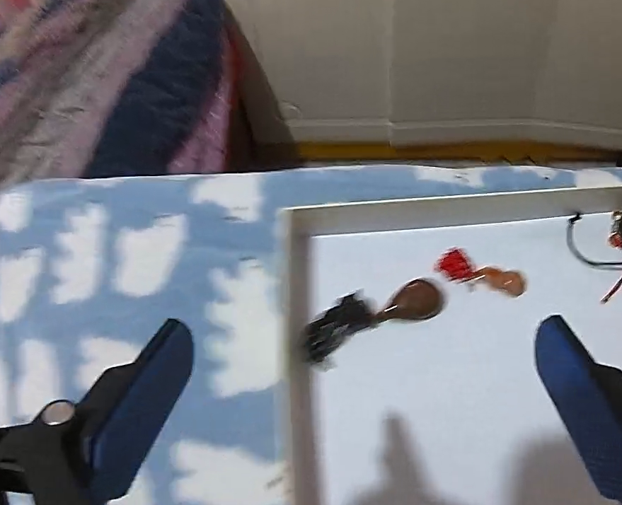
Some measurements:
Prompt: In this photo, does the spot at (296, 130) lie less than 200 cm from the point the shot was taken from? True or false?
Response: true

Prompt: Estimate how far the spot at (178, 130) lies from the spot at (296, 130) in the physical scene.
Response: 51.9 cm

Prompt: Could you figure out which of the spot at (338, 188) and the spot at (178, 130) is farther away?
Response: the spot at (178, 130)

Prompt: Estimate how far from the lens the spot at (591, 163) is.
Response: 120.4 cm

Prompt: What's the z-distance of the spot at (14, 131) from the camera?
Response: 76.6 cm

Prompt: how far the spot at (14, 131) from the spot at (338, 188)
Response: 83.1 cm

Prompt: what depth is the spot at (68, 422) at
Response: 7.1 cm

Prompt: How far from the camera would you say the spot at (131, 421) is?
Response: 8.3 cm

